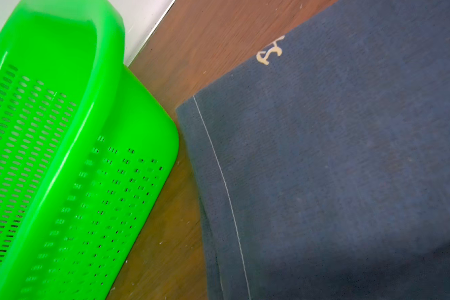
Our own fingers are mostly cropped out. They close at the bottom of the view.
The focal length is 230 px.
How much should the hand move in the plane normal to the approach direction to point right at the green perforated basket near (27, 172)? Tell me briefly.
It's 0.244 metres to the left and 0.040 metres down.
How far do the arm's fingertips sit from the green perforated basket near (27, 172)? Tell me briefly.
Looks like 0.306 metres.
